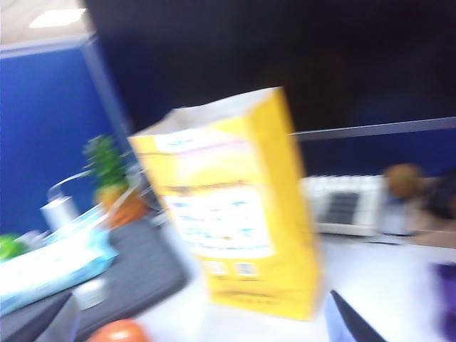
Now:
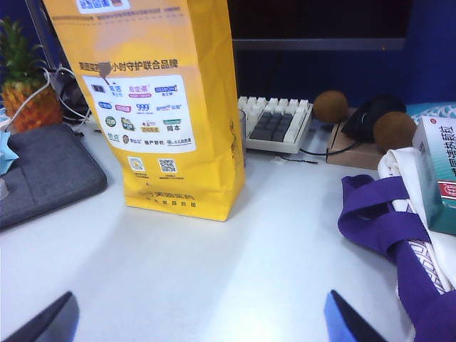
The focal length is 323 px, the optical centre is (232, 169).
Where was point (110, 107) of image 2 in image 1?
[189, 219]
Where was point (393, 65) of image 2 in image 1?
out of view
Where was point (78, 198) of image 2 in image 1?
[163, 297]
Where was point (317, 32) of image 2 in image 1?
[375, 117]
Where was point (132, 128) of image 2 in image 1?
[210, 237]
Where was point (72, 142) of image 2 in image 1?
[153, 238]
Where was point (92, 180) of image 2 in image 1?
[174, 278]
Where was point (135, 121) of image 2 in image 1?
[212, 231]
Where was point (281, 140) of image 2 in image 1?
[354, 222]
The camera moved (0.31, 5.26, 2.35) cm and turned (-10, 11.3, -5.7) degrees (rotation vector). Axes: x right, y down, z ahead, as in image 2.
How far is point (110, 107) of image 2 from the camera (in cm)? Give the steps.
Match in image 1: (189, 219)
Lens distortion: small
Without the rotation = (189, 219) rotated by (10, -11.3, 5.7) degrees = (120, 155)
Parallax in y = 155 - 107 = 48 px
Pixels from centre = 155 - 169 = -14 px
Depth = (focal length * move down - pixels from centre * move ahead) / parallax = (323 * 5.26 - (-14) * 2.35) / 48 = (1698.98 - (-32.9)) / 48 = 1731.88 / 48 = 36.1 cm
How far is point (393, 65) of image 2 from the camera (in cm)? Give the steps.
Match in image 1: out of view, so can't triangulate
Depth by eye ~ 56.1 cm
